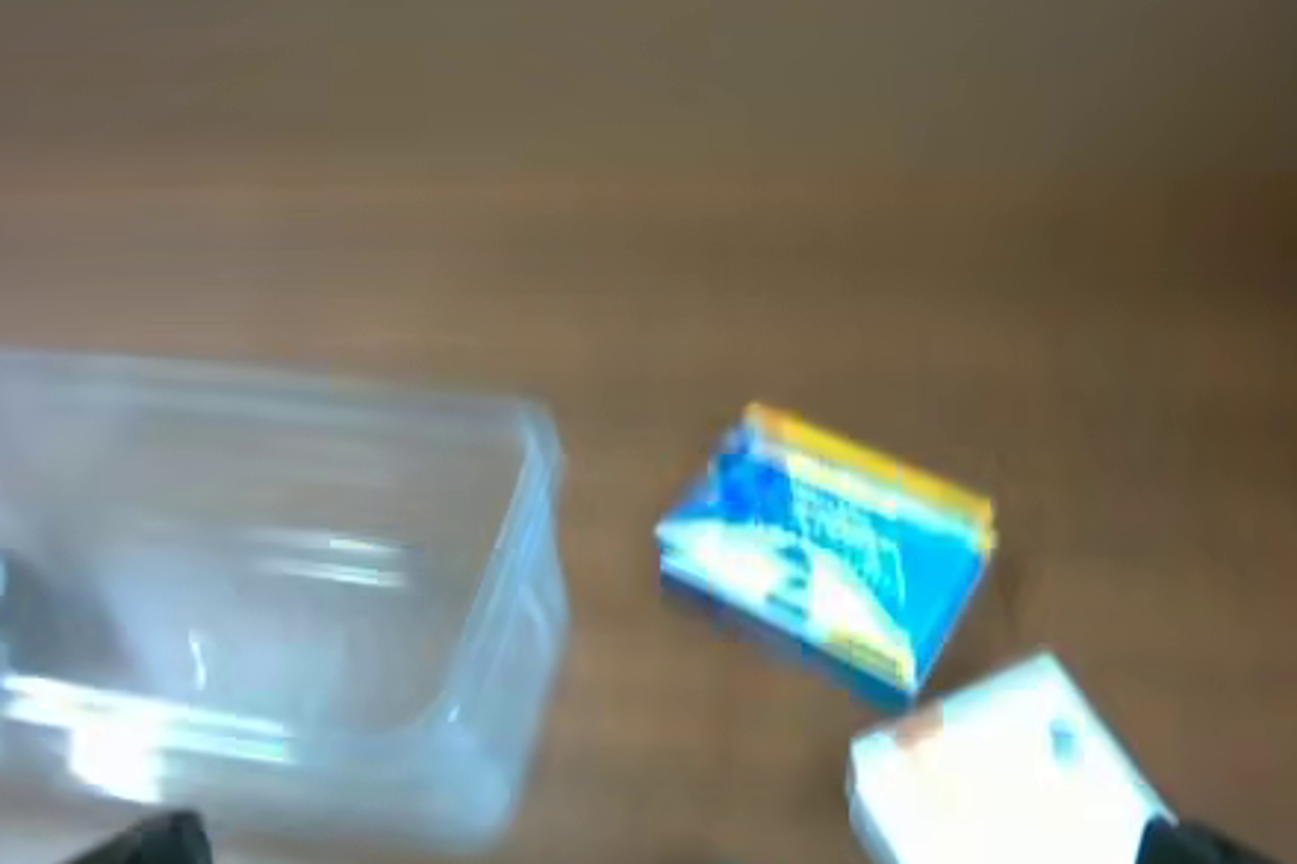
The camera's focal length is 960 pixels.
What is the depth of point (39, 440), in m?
0.39
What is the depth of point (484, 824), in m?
0.34
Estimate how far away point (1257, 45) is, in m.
0.51
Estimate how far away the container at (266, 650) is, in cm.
36.3
